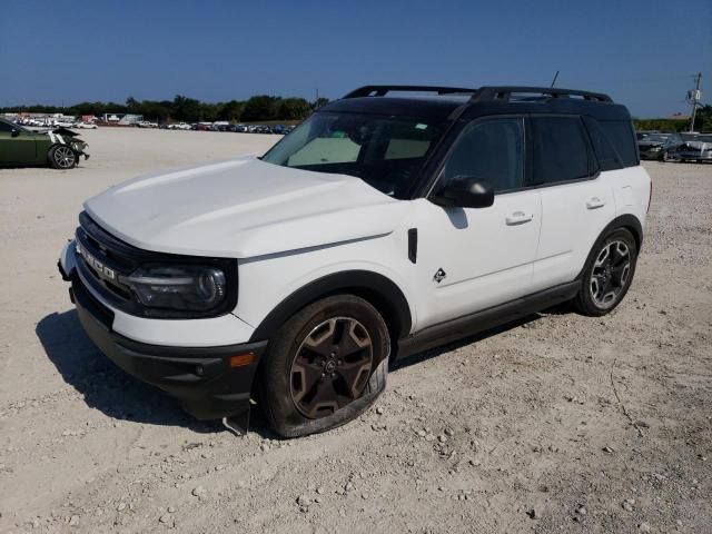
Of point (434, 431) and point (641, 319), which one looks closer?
point (434, 431)

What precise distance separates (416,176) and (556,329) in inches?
87.3

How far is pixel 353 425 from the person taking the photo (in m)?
3.47

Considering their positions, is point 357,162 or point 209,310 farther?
point 357,162

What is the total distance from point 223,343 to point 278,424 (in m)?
0.62

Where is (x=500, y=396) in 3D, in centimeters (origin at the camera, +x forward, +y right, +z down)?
(388, 92, 83)

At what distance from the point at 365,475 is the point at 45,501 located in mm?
1477

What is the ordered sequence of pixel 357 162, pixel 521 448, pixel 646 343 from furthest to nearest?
pixel 646 343, pixel 357 162, pixel 521 448

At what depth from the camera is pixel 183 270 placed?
284 centimetres

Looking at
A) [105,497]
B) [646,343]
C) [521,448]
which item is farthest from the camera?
[646,343]

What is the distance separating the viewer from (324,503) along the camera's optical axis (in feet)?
9.23

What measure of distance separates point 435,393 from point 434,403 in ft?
0.44

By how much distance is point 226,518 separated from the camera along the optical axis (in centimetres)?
269

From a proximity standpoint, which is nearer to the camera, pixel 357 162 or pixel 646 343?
pixel 357 162

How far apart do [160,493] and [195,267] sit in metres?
1.07

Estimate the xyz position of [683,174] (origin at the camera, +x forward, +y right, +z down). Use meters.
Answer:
(20.89, 11.24, -3.19)

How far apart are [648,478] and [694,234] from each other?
708 centimetres

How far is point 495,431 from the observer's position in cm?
347

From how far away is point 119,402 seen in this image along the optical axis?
3.59m

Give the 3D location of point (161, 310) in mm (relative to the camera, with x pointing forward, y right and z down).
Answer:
(2887, -921, 208)

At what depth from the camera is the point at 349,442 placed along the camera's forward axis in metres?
3.30

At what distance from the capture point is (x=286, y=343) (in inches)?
119

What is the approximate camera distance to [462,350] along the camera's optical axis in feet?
14.9
